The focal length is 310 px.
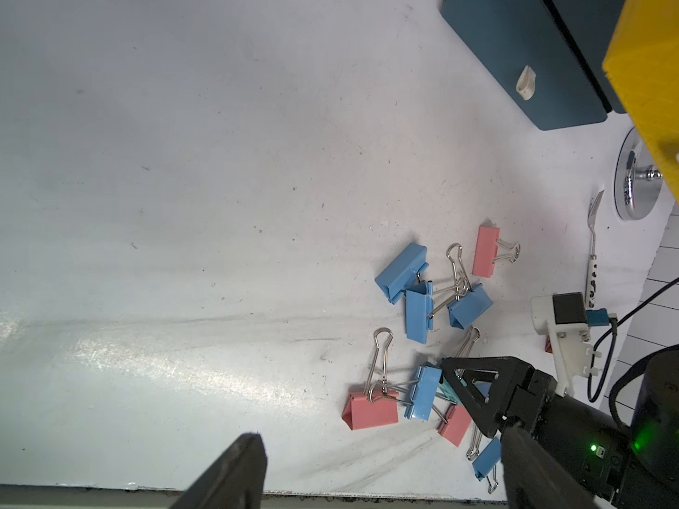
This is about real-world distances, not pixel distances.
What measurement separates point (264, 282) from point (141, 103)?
0.118 meters

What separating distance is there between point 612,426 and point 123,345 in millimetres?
338

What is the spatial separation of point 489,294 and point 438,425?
15.4 cm

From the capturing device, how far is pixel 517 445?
0.079 m

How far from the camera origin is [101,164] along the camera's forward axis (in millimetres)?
182

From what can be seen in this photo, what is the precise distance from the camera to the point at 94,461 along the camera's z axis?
200 mm

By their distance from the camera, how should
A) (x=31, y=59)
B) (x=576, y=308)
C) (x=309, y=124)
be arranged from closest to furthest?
(x=31, y=59), (x=309, y=124), (x=576, y=308)

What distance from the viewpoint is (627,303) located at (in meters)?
0.568

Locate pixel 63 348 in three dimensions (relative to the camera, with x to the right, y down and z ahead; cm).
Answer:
(-14.6, 4.8, 18.6)

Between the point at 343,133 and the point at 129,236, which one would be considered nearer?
the point at 129,236

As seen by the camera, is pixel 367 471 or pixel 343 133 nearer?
pixel 343 133

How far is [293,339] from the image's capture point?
247 mm

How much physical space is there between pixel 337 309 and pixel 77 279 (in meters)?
0.161

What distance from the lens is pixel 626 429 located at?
0.667ft

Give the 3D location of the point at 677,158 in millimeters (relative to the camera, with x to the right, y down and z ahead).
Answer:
(187, -50, 155)

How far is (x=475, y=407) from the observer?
272 millimetres

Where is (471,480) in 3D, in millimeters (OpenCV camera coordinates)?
(180, 286, 399)

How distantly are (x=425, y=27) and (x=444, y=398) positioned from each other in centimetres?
33.7

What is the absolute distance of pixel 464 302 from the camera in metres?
0.321

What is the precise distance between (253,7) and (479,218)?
0.261 metres

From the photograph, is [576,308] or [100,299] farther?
[576,308]

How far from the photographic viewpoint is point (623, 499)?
0.190 m

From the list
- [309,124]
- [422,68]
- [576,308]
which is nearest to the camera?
[309,124]
